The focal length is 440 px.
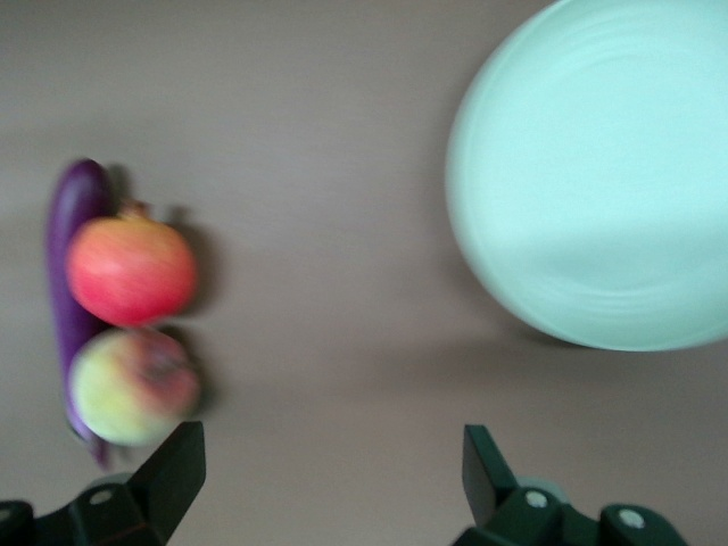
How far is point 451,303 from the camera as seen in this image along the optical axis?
318mm

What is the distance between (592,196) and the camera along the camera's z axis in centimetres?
29.1

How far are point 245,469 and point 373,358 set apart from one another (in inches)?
5.73

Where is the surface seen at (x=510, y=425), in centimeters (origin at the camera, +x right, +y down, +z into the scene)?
(10.5, 11.1, 32.2)

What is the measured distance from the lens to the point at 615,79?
0.920 feet

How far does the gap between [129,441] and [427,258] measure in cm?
25.1

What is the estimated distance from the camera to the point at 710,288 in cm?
28.1

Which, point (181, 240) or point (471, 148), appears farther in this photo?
point (181, 240)

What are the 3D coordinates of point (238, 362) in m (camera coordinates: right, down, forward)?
(-0.102, 0.070, 0.350)

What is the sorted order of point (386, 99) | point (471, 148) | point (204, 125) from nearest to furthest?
1. point (471, 148)
2. point (386, 99)
3. point (204, 125)

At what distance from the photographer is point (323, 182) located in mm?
323

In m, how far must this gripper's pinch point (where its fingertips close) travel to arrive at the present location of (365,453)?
0.20

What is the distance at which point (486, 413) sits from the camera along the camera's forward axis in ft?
1.06

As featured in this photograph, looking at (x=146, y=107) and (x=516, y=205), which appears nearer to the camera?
(x=516, y=205)

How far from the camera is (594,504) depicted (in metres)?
0.32

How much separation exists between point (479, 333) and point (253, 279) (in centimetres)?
17.5

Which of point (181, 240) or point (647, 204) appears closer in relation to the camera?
point (647, 204)

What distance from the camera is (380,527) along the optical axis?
34.7 cm

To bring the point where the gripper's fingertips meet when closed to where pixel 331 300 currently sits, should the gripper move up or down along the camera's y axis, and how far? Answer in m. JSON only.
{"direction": "up", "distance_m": 0.040}

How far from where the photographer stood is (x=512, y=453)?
0.32m

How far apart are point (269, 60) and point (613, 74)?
0.23 m

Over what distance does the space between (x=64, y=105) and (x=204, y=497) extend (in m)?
0.34

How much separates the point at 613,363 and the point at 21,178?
481 millimetres

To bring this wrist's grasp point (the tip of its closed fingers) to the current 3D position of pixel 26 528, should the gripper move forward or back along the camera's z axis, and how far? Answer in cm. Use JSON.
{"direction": "back", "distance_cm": 6.4}

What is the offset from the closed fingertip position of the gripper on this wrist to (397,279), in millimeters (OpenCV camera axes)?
(33, -56, 159)

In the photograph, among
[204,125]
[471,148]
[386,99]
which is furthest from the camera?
[204,125]

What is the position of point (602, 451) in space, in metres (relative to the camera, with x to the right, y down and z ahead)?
(0.169, 0.126, 0.313)
